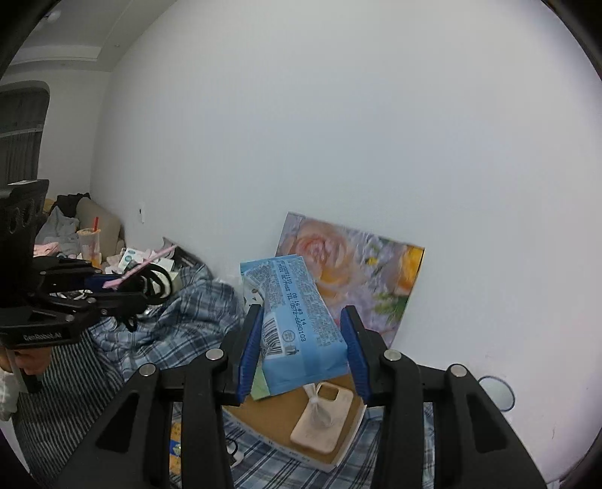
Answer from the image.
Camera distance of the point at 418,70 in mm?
320 millimetres.
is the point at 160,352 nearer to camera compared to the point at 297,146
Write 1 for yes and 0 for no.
1
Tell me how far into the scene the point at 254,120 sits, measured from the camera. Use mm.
530 millimetres.
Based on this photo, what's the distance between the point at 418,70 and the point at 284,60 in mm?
339 millimetres.
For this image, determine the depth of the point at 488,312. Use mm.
339 millimetres.
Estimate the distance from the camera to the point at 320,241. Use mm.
471 millimetres.
